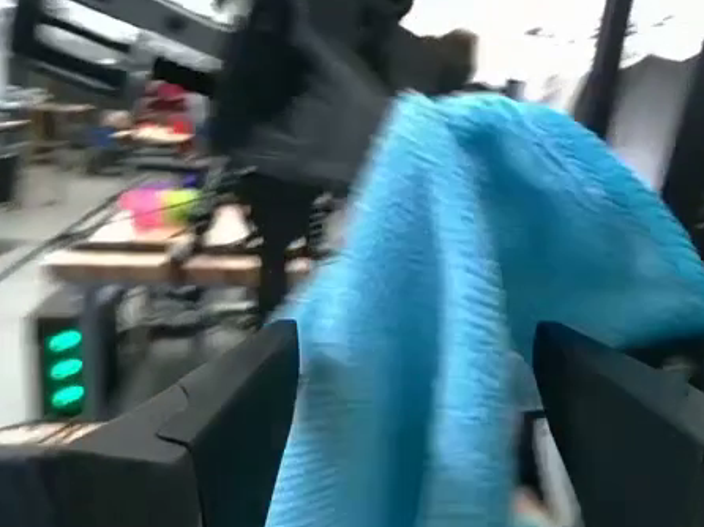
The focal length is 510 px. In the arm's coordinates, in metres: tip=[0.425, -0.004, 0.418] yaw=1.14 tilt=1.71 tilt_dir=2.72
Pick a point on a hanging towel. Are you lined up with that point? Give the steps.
Hanging towel: at (482, 286)
Spot straight below the gripper: (423, 347)
Gap right in the image ≈ 0.010 m
Gap up in the image ≈ -0.007 m (measured in the arm's xy plane; from this camera angle, the point appears above the landing spot)
Image right, in the arm's axes = (cos(yaw), sin(yaw)) = (cos(1.14), sin(1.14)) = (0.418, 0.909)
Image up, in the arm's axes = (-sin(yaw), cos(yaw)) = (-0.909, 0.418)
Move = gap right × image right + gap up × image up = 0.010 × (0.418, 0.909) + (-0.007) × (-0.909, 0.418) = (0.011, 0.006) m
New position = tip + move = (0.425, -0.004) + (0.011, 0.006) = (0.436, 0.002) m
Distance to move = √(0.011² + 0.006²) = 0.013 m
Lined up (within 0.02 m)? 0.013 < 0.02, so yes
